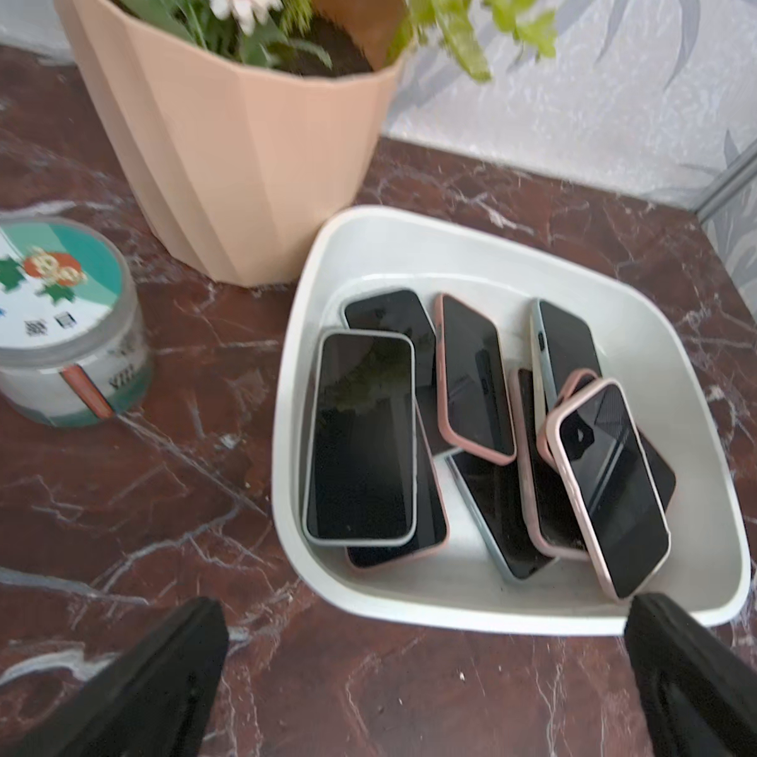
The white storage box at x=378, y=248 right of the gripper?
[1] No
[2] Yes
[1]

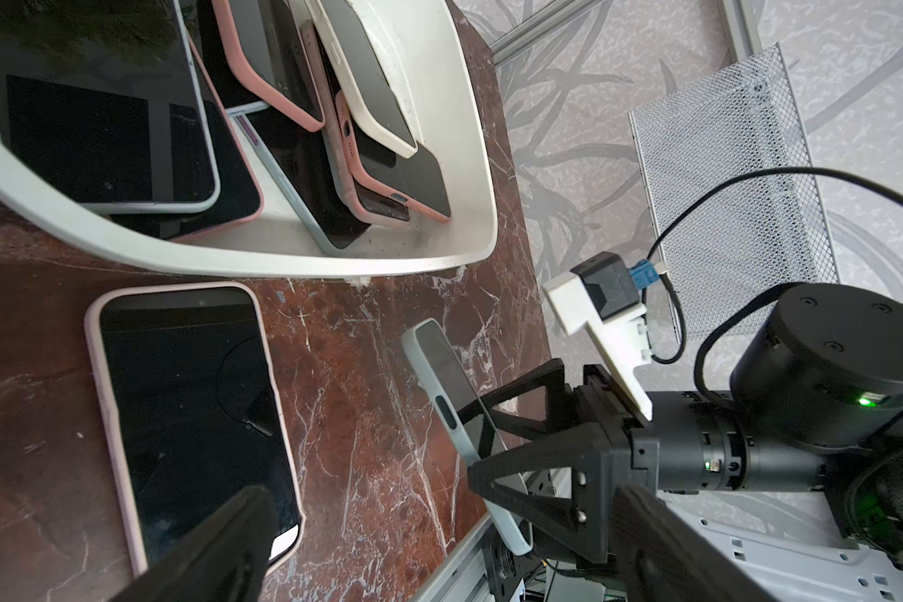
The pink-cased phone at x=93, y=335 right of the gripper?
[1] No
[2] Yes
[1]

